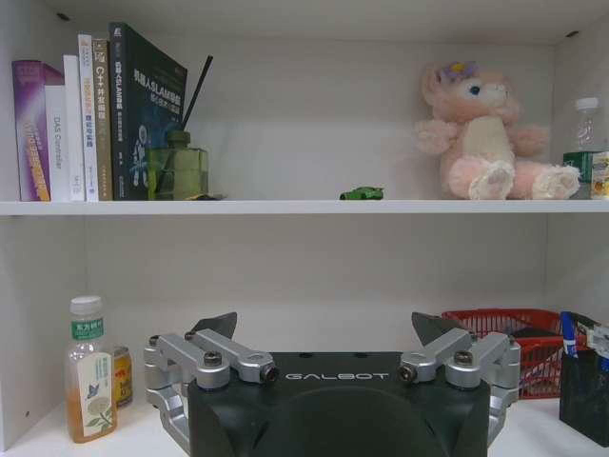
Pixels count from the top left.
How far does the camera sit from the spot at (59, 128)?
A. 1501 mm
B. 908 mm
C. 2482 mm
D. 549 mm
D
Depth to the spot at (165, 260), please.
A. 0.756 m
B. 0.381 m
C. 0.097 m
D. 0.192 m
A
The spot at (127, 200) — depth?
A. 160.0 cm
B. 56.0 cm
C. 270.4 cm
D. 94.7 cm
B
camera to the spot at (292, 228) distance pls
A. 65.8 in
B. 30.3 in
B
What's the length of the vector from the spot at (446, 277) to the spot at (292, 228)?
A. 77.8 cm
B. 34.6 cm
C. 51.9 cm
B
